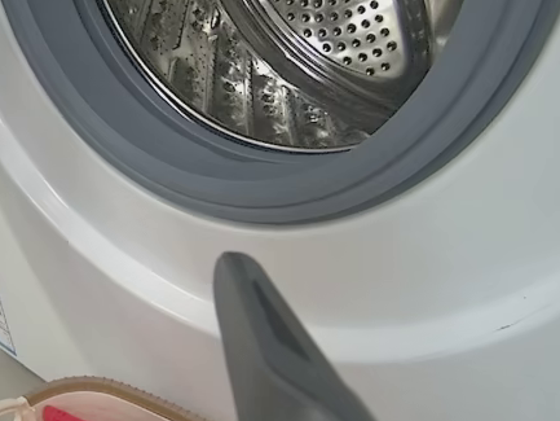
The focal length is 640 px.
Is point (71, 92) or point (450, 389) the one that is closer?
point (450, 389)

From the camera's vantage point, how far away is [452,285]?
32.8 cm

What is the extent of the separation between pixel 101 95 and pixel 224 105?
0.210 m

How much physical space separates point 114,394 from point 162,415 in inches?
1.52

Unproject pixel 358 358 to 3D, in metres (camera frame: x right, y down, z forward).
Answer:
(0.038, 0.075, 0.359)

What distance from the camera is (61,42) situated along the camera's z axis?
400 mm

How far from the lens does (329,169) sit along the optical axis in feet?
1.080

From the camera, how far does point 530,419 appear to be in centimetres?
32.1

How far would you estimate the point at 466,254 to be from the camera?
317mm

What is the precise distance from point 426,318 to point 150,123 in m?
0.201

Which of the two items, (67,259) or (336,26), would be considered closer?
(67,259)

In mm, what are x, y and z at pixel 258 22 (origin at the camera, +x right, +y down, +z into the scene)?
(-19, -188, 652)

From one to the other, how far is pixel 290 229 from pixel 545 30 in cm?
15.8

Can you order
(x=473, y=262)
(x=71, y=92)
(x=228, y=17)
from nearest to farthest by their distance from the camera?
(x=473, y=262)
(x=71, y=92)
(x=228, y=17)

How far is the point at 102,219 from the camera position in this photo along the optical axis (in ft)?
1.454

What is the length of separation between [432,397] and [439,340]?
3.1 cm

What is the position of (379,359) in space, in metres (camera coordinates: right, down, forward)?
(0.047, 0.074, 0.351)

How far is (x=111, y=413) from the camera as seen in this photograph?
460 mm

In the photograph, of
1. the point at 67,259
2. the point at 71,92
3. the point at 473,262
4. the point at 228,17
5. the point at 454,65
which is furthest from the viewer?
the point at 228,17

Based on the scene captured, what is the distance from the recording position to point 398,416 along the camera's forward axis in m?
0.362

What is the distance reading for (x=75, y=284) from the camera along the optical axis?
0.472m

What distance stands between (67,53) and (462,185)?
0.823 ft
